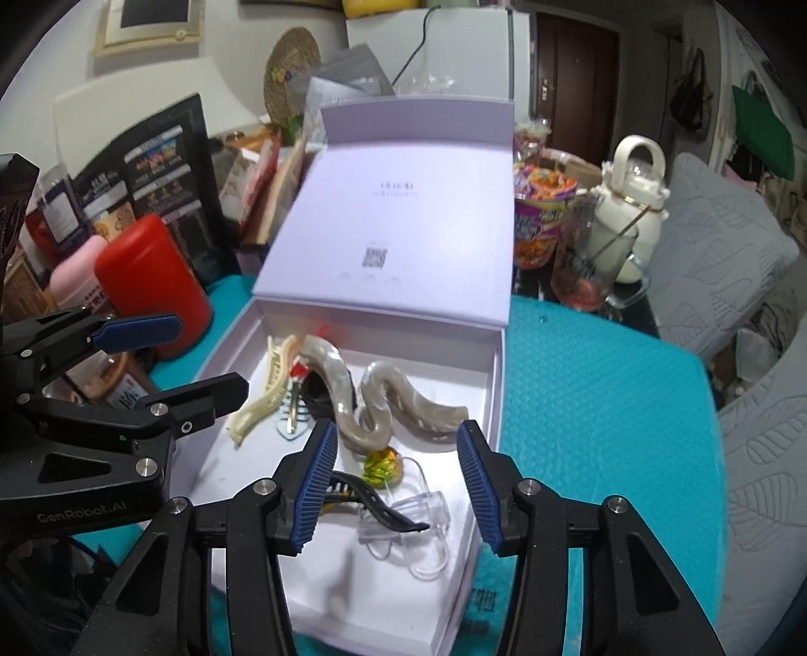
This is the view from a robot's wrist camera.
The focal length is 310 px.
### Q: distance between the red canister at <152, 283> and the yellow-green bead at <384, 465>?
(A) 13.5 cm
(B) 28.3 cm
(B) 28.3 cm

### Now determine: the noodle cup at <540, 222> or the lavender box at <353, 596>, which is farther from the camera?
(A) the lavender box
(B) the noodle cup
(B) the noodle cup

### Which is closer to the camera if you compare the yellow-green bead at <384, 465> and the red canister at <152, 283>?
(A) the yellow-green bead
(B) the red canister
(A) the yellow-green bead

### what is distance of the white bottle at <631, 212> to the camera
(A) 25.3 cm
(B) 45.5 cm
(A) 25.3 cm

